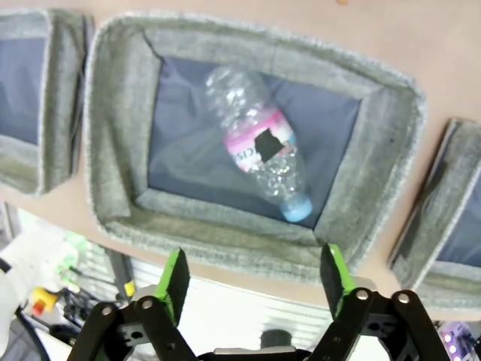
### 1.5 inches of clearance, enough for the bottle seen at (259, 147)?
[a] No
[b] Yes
[a]

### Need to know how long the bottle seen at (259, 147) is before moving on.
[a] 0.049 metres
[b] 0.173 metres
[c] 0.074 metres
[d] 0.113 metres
[b]

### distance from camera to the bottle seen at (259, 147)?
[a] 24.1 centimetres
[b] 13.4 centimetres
[a]

